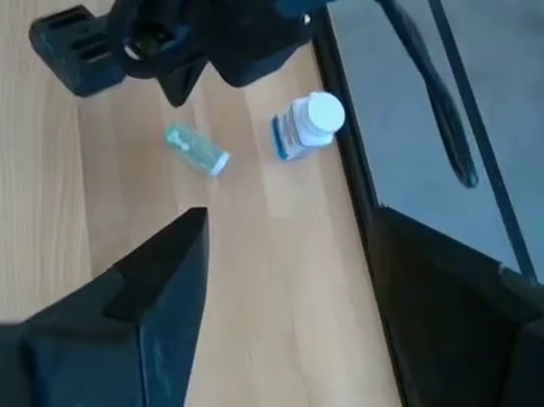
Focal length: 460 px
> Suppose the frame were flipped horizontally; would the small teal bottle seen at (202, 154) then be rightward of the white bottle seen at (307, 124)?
yes
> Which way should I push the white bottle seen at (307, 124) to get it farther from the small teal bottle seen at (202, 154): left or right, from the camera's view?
right
